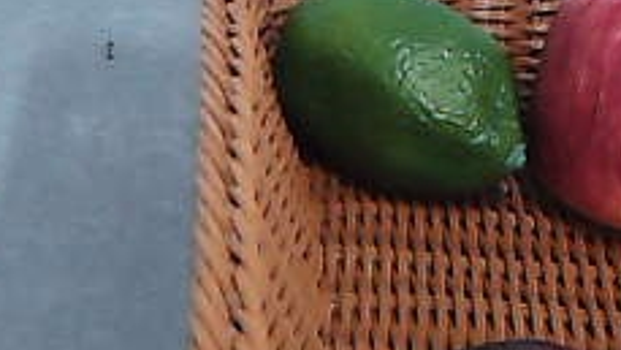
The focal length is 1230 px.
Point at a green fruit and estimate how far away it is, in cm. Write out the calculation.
Pixel: (394, 85)
Edges: (284, 31), (521, 156)
Size in the image = √((521 − 284)² + (156 − 31)²) = 268 px
Physical size ≈ 7.9 cm
Distance from the camera = focal length × physical size / size in the image = 1230 × 7.9 / 268 = 36.3 cm
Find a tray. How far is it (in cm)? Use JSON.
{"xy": [334, 283], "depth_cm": 33.5}
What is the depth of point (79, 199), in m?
0.379
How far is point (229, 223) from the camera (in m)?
0.261
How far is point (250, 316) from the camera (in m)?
0.235
